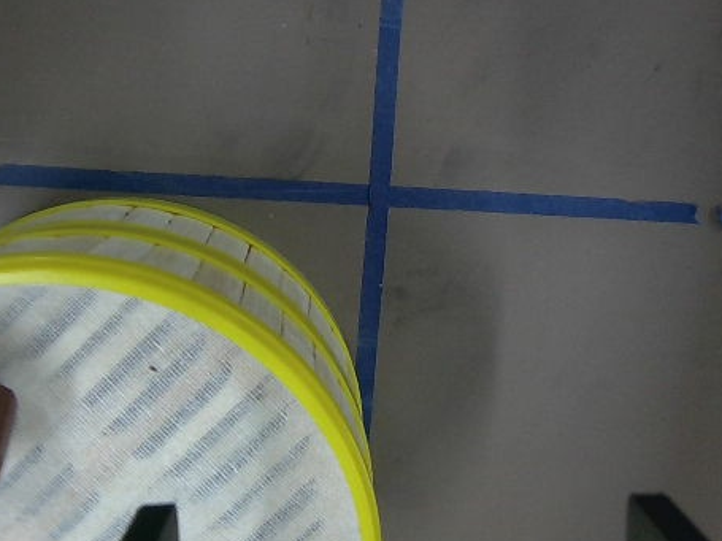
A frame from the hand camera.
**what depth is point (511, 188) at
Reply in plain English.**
In camera coordinates, point (511, 188) has a depth of 348 mm.

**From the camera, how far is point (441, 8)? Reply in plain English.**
The distance from the camera to point (441, 8) is 326 mm.

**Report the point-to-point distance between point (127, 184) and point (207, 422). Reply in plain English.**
In the real scene, point (127, 184) and point (207, 422) are separated by 126 mm, point to point.

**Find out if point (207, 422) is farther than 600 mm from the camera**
nope

